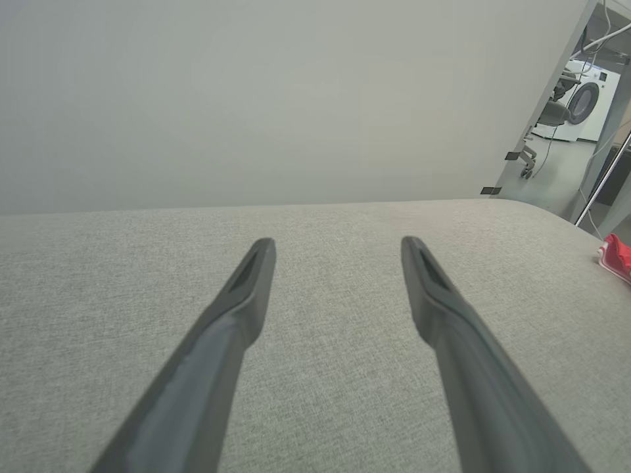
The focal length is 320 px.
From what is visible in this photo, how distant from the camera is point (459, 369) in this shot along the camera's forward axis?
65 mm

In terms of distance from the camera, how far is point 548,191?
2036 millimetres

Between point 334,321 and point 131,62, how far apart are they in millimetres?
437

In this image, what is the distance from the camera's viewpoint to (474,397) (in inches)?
2.33

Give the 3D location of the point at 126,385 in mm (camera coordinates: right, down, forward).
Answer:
(-95, 75, 164)

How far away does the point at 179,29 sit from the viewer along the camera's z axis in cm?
41.3

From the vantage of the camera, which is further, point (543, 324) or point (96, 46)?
point (96, 46)

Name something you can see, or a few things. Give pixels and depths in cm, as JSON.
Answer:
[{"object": "plain pale wall", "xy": [221, 98], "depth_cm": 47.8}]

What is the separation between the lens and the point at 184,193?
21.62 inches

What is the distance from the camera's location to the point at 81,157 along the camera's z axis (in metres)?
0.471

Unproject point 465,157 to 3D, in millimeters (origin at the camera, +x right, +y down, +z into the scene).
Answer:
(330, -173, 685)

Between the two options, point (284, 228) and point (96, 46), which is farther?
point (96, 46)

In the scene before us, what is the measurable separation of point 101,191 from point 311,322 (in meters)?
0.462

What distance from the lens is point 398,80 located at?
1.760 ft

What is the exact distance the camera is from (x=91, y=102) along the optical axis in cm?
43.5

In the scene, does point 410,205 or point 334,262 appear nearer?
point 334,262

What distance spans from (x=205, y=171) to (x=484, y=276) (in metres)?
0.443

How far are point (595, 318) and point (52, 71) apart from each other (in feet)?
2.208
